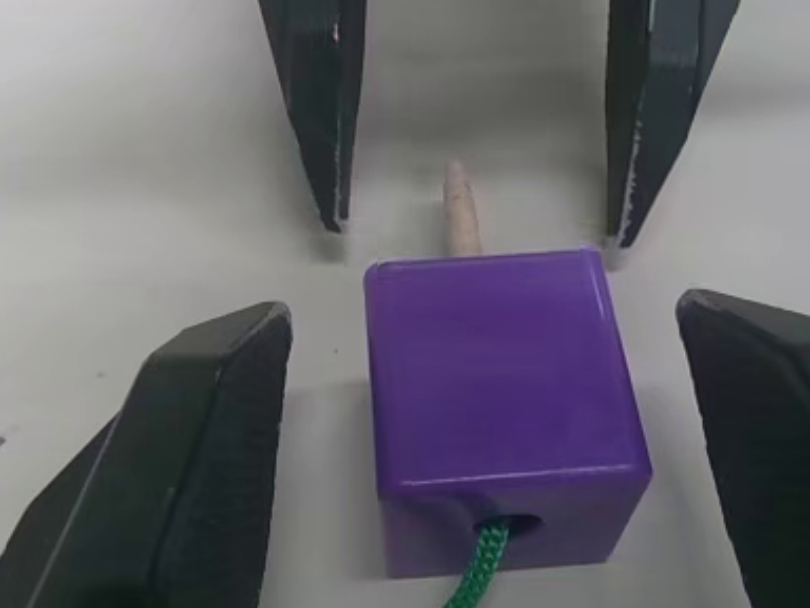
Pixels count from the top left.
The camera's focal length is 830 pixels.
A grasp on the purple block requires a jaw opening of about 27 mm.
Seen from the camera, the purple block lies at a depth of 90 mm.
